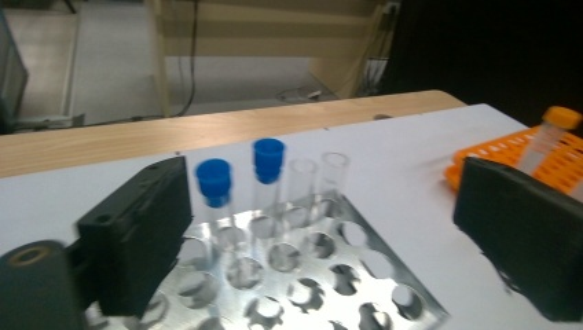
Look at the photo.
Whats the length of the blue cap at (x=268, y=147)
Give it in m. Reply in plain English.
The actual length of the blue cap at (x=268, y=147) is close to 0.022 meters.
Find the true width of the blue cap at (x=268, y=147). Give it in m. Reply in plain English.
The physical width of the blue cap at (x=268, y=147) comes out to 0.013 meters.
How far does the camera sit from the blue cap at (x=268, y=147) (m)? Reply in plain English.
Along the camera's viewing axis, the blue cap at (x=268, y=147) is 0.146 meters out.
